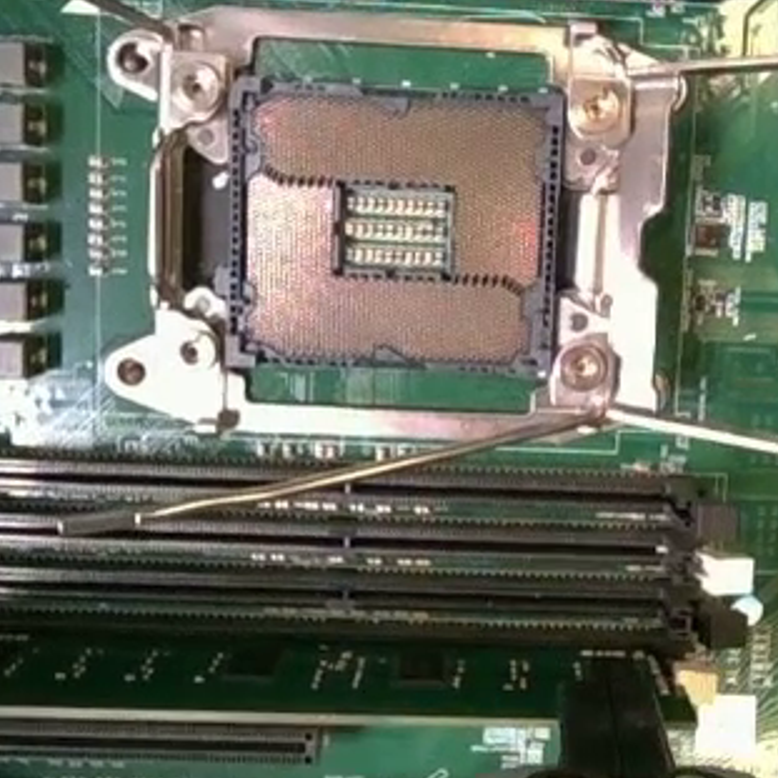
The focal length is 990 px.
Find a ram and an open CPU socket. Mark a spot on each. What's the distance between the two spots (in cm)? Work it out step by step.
Ram: pixel (236, 666), depth ~ 17.3 cm
Open CPU socket: pixel (394, 233), depth ~ 18.0 cm
Gap across the image ~ 8.1 cm
Depth gap = 18.0 - 17.3 = 0.7 cm
Distance = sqrt(gap across the image**2 + depth gap**2) = sqrt(8.1**2 + 0.7**2) = 8.1 cm
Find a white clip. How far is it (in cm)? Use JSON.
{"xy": [729, 726], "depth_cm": 19.6}
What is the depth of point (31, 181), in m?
0.172
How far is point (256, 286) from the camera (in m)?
0.179
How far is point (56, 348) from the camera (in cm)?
18.0
